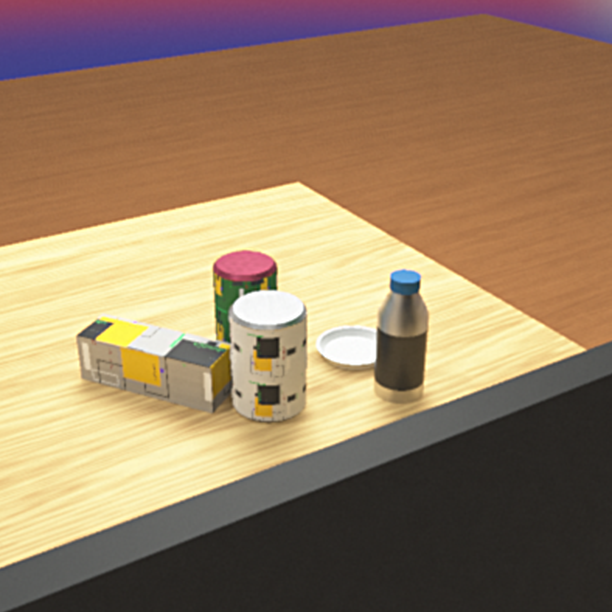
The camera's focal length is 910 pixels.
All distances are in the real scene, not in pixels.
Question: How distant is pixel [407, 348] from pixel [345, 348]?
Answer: Roughly 13.0 cm.

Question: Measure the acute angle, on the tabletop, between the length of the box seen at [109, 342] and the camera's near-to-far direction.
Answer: Roughly 67°.

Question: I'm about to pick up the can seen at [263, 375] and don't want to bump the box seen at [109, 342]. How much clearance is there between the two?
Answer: Roughly 0.7 cm.

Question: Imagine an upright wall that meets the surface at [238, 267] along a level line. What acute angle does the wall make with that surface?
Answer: Roughly 89°.

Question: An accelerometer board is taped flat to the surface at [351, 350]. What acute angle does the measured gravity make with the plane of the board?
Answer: Roughly 90°.

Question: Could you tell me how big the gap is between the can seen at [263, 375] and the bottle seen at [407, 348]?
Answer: Roughly 7.1 cm.

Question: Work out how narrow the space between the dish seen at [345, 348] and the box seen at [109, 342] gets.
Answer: Roughly 10.3 cm.

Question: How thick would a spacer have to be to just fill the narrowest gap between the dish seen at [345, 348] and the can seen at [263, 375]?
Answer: Roughly 5.3 cm.

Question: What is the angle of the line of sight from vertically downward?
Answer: Roughly 62°.

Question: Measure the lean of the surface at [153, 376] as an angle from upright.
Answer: Roughly 0°.

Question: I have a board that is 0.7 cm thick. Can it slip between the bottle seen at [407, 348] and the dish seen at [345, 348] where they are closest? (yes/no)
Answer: Yes.

